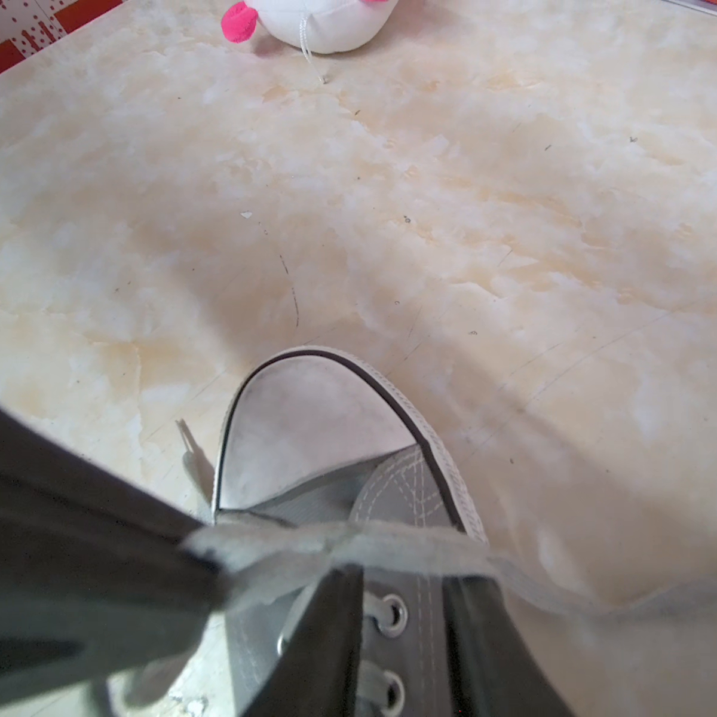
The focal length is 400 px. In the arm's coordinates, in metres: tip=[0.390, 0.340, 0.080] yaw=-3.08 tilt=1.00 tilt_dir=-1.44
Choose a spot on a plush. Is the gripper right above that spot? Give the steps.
Plush: pixel (320, 25)
Spot straight below the gripper: (416, 590)
Offset right in the image ≈ -0.057 m
Offset up in the image ≈ 0.308 m
Image right, in the arm's axes = (cos(yaw), sin(yaw)) = (cos(-3.08), sin(-3.08)) = (-0.998, -0.062)
Image up, in the arm's axes = (-sin(yaw), cos(yaw)) = (0.062, -0.998)
Move = offset right × image right + offset up × image up = -0.057 × (-0.998, -0.062) + 0.308 × (0.062, -0.998) = (0.076, -0.304) m
Target = tip + move = (0.390, 0.340) + (0.076, -0.304) = (0.466, 0.036) m
Distance to move = √(0.076² + (-0.304)²) = 0.313 m
Lined up (within 0.02 m)? 0.313 ≥ 0.02, so no
